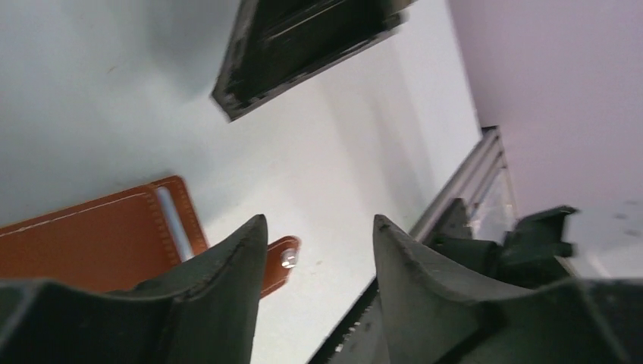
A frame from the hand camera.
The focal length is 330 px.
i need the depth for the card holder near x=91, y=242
about 151 mm
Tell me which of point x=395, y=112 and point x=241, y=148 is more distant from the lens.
point x=395, y=112
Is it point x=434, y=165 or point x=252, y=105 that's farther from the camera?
point x=434, y=165
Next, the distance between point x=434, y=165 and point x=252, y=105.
about 308 mm
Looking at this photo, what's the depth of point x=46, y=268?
about 140 mm
